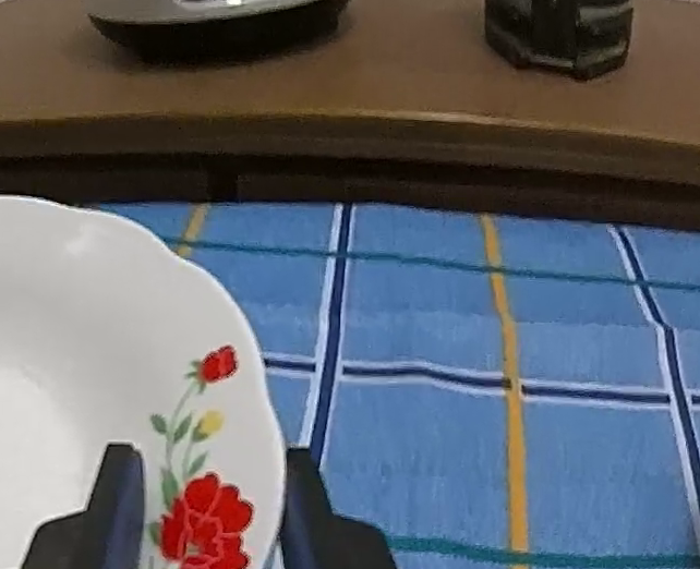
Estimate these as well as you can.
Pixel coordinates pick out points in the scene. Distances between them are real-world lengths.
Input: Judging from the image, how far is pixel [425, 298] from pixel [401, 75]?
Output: 0.180 m.
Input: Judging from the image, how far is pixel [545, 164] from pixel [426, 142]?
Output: 0.074 m.
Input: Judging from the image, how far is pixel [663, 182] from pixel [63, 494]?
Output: 0.388 m.
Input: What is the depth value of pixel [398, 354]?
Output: 0.292 m.
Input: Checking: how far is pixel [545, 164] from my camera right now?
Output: 0.385 m.
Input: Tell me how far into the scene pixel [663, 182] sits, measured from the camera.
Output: 0.393 m.
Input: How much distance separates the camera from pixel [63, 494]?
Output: 0.135 m.
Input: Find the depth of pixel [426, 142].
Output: 0.384 m.
